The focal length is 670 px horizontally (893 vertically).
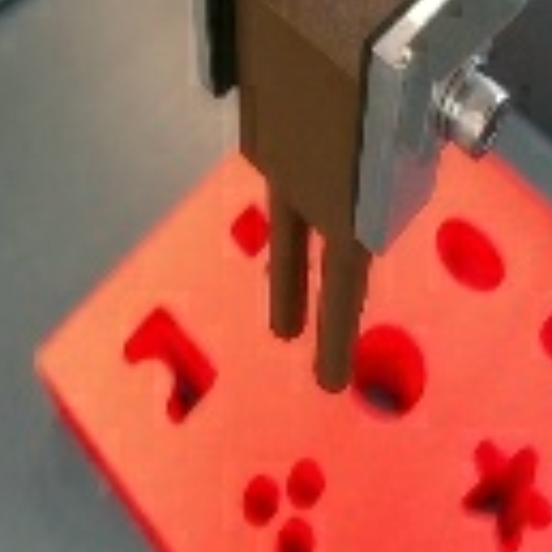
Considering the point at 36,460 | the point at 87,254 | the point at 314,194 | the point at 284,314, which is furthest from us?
the point at 87,254

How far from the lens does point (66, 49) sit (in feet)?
1.51

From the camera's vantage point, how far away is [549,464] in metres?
0.30

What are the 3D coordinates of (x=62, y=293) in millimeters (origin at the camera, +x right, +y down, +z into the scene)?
(-123, 7, 385)

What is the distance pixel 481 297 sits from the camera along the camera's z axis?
1.093 feet

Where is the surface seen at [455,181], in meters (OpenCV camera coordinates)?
(0.097, -0.038, 0.361)

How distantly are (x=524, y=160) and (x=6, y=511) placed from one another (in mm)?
343

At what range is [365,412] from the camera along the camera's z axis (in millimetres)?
307

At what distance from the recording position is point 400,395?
13.85 inches

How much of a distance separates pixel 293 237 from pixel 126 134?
28.0 centimetres

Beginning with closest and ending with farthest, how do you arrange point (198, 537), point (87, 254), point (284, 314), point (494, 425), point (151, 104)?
point (284, 314) → point (198, 537) → point (494, 425) → point (87, 254) → point (151, 104)

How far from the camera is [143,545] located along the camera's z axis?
1.083 feet

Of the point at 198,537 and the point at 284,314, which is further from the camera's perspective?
the point at 198,537

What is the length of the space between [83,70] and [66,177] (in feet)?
0.23

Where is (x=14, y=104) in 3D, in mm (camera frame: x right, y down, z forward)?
(-173, -85, 439)

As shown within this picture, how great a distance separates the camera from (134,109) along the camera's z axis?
440mm

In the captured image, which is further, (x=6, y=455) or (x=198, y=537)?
(x=6, y=455)

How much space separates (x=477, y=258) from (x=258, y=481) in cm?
15.2

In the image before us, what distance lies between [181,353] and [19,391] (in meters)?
0.10

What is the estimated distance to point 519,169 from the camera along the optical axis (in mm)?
428

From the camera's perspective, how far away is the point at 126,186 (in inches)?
16.38

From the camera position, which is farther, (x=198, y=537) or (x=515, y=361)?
(x=515, y=361)

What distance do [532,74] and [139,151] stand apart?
25.4cm
